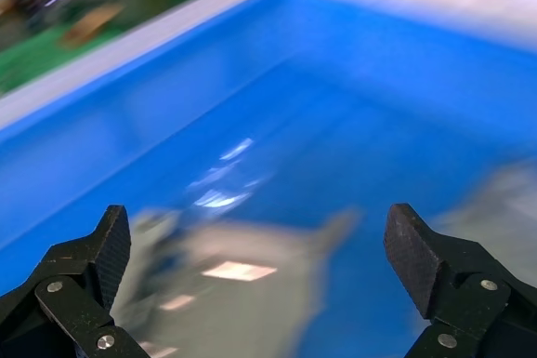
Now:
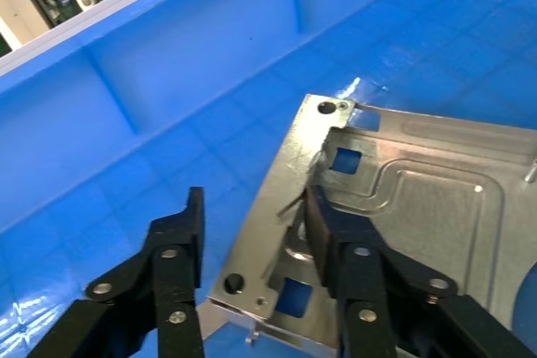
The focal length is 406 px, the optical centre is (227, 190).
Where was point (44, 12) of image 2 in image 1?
out of view
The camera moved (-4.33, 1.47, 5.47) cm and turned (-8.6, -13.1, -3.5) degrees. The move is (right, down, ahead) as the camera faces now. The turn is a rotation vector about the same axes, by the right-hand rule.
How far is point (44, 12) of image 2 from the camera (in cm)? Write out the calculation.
Same point in image 1: out of view, so can't triangulate
Depth ≈ 143.7 cm
